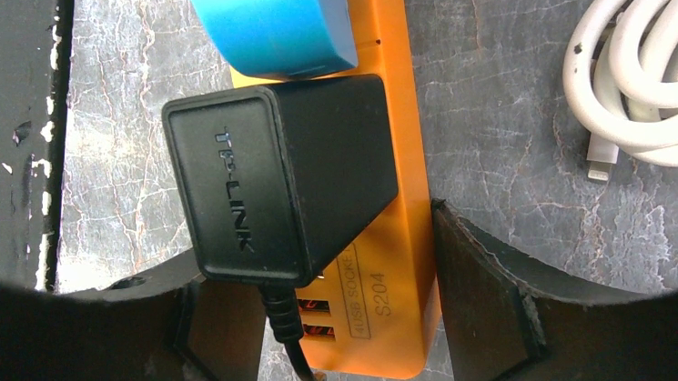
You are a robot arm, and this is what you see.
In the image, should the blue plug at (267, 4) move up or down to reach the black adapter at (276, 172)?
down
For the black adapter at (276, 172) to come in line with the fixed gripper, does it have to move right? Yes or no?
yes
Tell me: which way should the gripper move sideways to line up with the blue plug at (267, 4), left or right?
left
